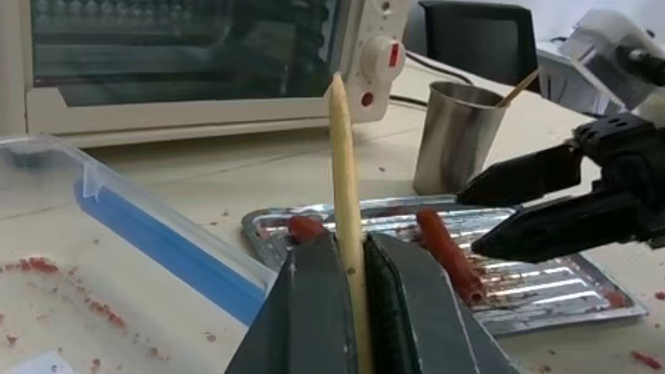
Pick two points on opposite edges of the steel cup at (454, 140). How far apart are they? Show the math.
Actual size ≈ 5.2 cm
Edges: (423, 135), (488, 147)
Size in the image = √((488 - 423)² + (147 - 135)²) = 66 px
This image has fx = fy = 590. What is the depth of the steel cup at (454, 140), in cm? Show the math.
Distance = focal length × actual size / size in the image = 590 × 5.2 / 66 = 46.5 cm
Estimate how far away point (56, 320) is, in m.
0.266
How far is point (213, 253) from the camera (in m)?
0.269
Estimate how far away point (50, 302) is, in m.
0.275
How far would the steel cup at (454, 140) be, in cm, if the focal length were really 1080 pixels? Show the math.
Distance = focal length × actual size / size in the image = 1080 × 5.2 / 66 = 85.1 cm
